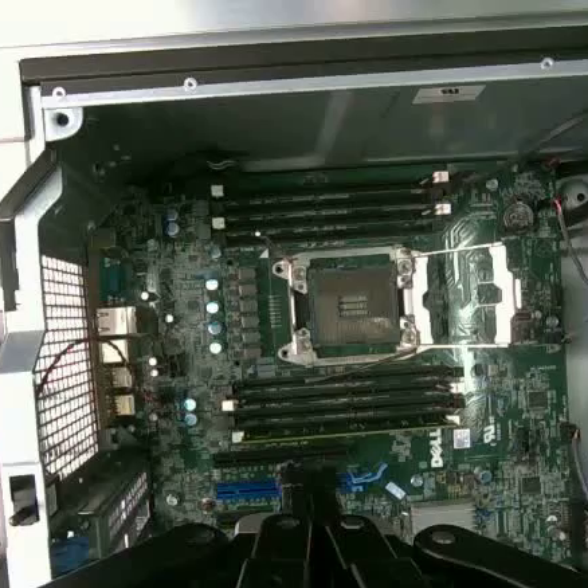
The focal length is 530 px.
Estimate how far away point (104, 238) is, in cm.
32.2
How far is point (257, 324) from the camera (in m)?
0.344
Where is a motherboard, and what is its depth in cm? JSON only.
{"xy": [357, 321], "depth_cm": 34.9}
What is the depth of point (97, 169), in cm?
25.9
